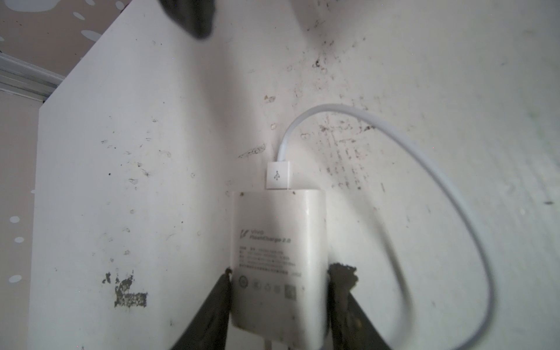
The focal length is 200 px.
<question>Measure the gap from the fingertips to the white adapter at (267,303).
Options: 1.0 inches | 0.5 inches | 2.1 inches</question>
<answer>1.0 inches</answer>
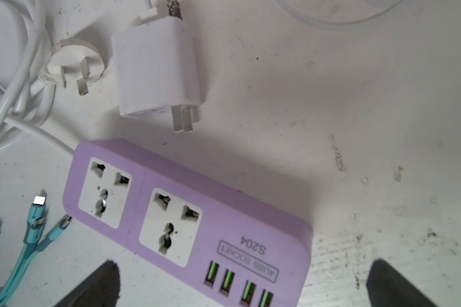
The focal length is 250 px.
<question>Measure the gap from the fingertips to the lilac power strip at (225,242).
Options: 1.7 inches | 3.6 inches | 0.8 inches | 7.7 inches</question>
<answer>1.7 inches</answer>
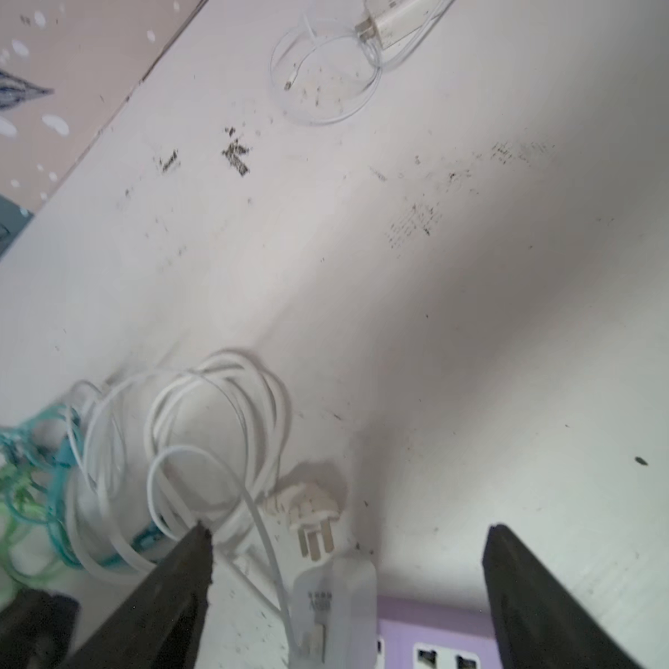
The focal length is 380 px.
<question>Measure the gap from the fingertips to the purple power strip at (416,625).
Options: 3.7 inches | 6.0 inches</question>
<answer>6.0 inches</answer>
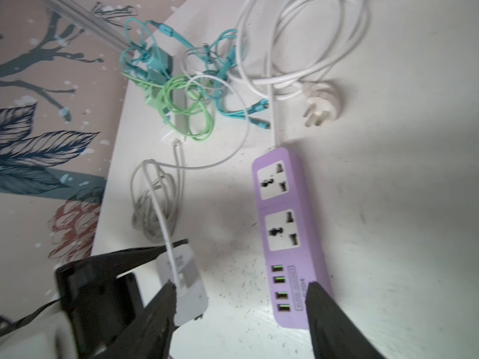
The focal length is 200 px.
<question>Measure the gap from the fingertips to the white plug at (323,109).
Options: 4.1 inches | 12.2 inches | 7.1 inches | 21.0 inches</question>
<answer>7.1 inches</answer>
